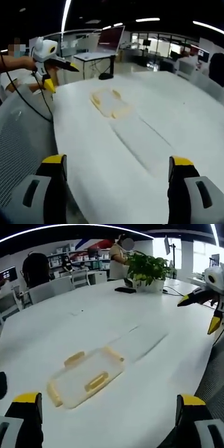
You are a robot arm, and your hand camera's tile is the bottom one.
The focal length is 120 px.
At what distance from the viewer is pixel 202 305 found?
648 millimetres

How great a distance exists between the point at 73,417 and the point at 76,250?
6.689 meters

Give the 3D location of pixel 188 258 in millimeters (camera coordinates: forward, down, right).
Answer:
(3551, -3449, 3381)

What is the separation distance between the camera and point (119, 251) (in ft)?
4.303

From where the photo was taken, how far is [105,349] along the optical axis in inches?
13.62

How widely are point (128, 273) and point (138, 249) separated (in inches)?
245.08

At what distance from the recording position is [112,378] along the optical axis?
0.861ft

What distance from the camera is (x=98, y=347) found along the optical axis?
0.354 meters

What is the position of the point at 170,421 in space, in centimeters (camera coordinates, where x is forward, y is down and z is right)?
(16.3, 16.4, 11.4)

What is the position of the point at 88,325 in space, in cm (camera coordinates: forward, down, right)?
(46.6, -4.0, -9.1)

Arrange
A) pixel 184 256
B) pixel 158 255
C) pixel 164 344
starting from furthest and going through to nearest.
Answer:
pixel 158 255, pixel 184 256, pixel 164 344

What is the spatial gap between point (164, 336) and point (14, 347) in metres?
0.603

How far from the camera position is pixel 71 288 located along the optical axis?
1.117 m

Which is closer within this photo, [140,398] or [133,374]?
[140,398]

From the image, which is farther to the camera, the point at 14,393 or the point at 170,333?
the point at 170,333

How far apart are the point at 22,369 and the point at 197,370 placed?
1.707ft

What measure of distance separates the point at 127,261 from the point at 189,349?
2.601ft

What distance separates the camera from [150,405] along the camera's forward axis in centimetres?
20.0

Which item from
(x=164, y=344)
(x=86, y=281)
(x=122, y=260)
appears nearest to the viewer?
(x=164, y=344)

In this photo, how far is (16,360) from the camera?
1.044 ft

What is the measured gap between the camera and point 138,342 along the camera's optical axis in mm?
363

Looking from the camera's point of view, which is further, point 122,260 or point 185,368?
point 122,260

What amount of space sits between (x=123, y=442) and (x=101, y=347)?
26.2 centimetres
